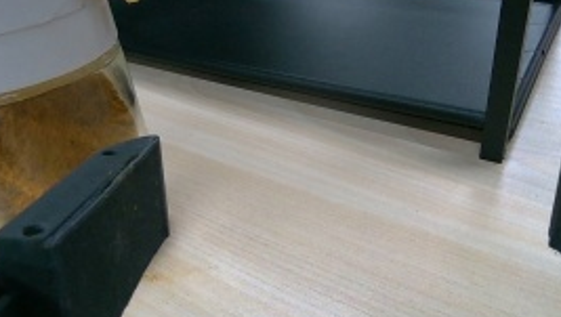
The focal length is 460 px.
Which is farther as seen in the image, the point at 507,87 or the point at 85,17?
the point at 507,87

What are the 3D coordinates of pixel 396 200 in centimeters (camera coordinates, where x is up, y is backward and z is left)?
(-2.1, -23.1, -5.9)

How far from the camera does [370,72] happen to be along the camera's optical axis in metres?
0.326

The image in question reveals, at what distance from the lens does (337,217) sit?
0.742ft

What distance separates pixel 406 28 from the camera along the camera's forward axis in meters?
0.383

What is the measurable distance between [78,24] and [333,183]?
0.472 ft

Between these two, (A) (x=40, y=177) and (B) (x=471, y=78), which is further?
(B) (x=471, y=78)

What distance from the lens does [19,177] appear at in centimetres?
17.0

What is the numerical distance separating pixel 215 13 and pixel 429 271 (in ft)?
1.192

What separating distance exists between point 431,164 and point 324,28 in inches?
7.87

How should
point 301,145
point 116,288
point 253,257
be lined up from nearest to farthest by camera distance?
point 116,288
point 253,257
point 301,145

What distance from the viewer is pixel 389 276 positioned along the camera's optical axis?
0.194 meters

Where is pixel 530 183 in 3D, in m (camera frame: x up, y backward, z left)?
(-0.013, -0.228, -0.129)

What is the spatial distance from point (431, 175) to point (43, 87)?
0.185 metres

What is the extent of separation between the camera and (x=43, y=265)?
64 mm

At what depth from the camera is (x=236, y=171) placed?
26.6 centimetres

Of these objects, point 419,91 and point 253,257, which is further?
point 419,91

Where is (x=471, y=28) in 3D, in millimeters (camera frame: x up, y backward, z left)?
(110, -367, -161)

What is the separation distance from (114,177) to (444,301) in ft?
0.483

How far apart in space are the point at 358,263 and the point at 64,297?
0.152m

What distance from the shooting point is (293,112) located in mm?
313

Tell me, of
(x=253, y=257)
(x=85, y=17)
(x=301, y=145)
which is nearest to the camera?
(x=85, y=17)

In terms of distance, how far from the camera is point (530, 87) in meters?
0.293
